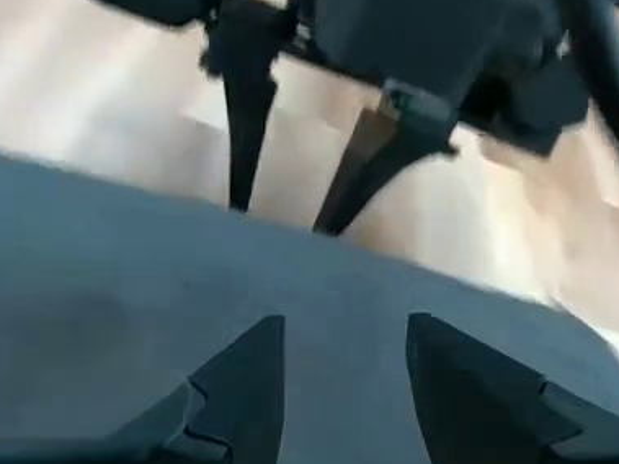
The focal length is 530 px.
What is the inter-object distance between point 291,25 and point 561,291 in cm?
19.5

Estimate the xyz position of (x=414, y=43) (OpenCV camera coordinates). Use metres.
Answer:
(0.029, -0.052, 0.148)

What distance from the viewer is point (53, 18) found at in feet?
0.961

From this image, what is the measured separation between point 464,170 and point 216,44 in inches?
7.11

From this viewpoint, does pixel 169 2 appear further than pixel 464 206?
No

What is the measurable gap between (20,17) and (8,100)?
67 millimetres

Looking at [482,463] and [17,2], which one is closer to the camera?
[482,463]

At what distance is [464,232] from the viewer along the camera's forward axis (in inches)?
11.20

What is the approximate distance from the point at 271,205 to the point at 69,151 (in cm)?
9.6

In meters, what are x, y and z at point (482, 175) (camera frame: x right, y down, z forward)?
(0.104, -0.034, 0.319)

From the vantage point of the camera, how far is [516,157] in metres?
0.340

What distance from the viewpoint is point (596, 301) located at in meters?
0.282

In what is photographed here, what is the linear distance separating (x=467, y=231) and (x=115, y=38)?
0.223 m

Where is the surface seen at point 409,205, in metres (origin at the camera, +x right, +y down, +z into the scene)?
(0.053, -0.014, 0.284)

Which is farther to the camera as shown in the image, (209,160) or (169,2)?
(209,160)

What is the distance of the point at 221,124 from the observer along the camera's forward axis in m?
0.280

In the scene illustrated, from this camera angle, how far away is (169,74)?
0.293m

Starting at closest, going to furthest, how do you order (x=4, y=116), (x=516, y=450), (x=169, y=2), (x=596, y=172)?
(x=516, y=450)
(x=169, y=2)
(x=4, y=116)
(x=596, y=172)

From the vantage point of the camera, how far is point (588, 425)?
6.1 centimetres

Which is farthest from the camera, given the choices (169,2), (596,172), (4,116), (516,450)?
(596,172)

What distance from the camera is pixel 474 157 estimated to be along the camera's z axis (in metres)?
0.327

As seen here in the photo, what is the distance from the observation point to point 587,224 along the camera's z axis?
1.052 feet
